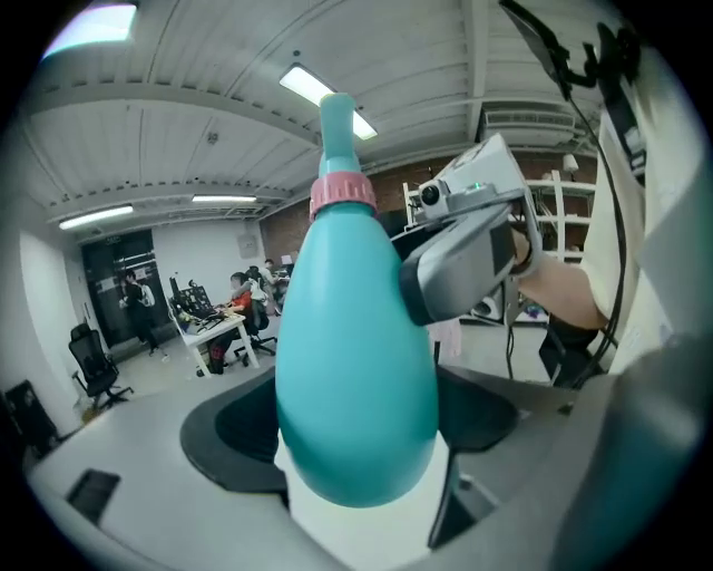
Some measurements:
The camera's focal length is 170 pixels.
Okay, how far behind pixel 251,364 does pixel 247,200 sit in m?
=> 0.82 m
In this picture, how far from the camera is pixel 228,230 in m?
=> 4.16 m
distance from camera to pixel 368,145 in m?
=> 2.37 m
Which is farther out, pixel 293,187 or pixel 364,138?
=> pixel 293,187
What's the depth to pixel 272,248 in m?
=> 4.84 m
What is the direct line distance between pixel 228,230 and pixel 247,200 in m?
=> 2.09 m
